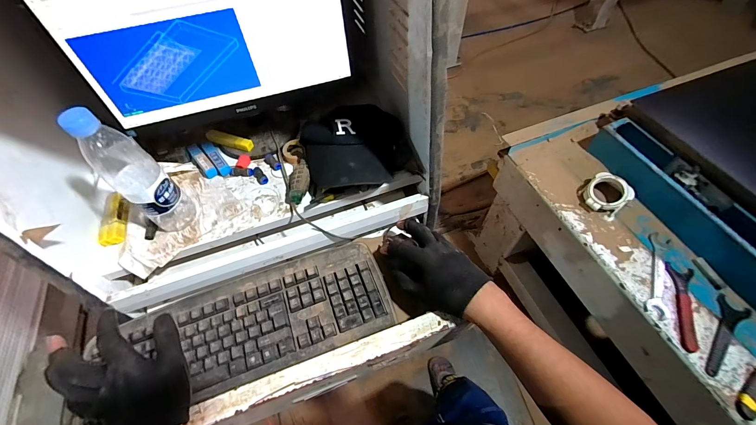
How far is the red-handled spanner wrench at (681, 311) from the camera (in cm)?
86.6
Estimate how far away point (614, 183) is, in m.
0.98
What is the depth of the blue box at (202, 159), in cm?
62.0
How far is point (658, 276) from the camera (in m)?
0.91
